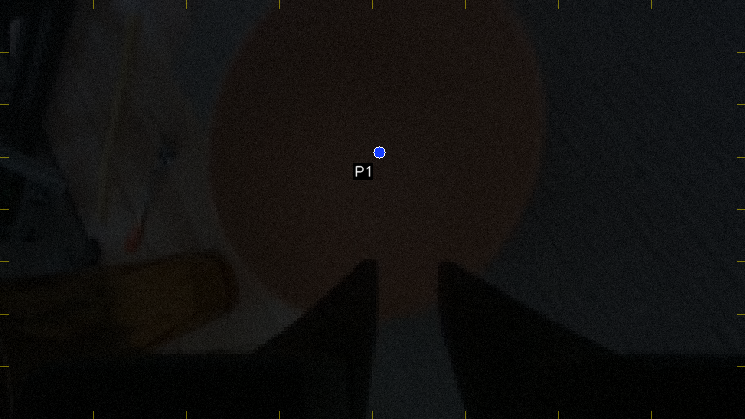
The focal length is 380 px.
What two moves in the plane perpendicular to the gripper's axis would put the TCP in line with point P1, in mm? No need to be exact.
Left by 8 millimetres / up by 10 millimetres.
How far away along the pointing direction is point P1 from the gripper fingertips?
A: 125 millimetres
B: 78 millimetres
A
